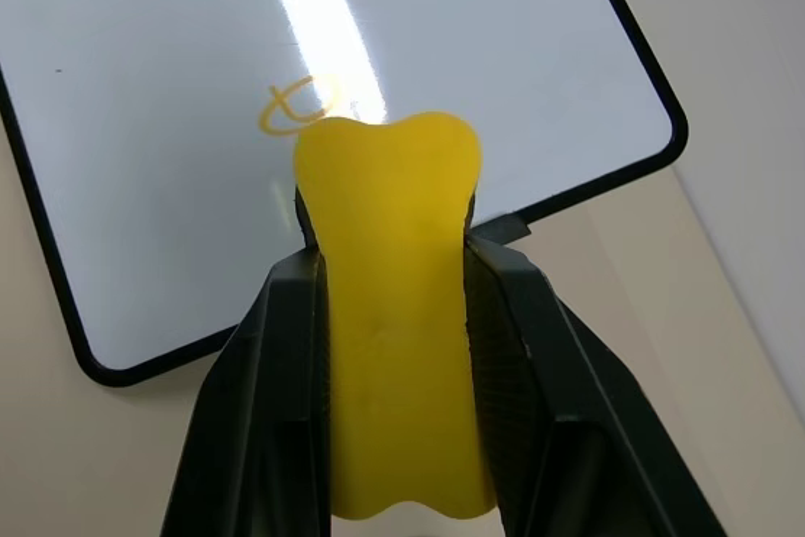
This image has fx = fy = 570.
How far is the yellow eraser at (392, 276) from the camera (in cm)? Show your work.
True size ≈ 6.0 cm
Opposite edges: (386, 125), (402, 501)
Size in pixels = √((402 - 386)² + (501 - 125)²) = 376 px
Distance from the camera = focal length × true size / size in pixels = 570 × 6.0 / 376 = 9.1 cm
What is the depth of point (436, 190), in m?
0.096
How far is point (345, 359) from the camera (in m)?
0.084
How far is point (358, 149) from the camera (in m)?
0.099
